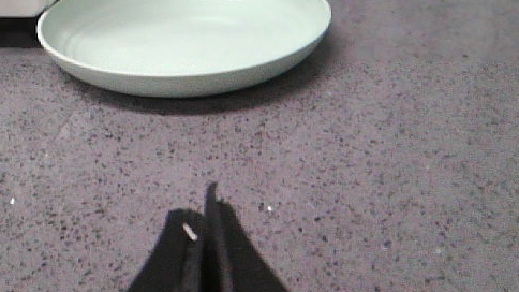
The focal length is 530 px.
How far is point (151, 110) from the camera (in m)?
0.30
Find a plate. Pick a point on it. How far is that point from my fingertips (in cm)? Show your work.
Where the fingertips would meet: pixel (205, 248), depth ≈ 11.7 cm
Plate: pixel (175, 32), depth ≈ 39.0 cm
Forward = object depth - fingertip depth = 39.0 - 11.7 = 27.3 cm
Right of the fingertips ≈ -1.5 cm
Down from the fingertips ≈ -8.4 cm
Total distance = √(forward² + right² + down²) = √(27.3² + (-1.5)² + (-8.4)²) = 28.6 cm
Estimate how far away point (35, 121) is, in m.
0.30
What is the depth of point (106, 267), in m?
0.20
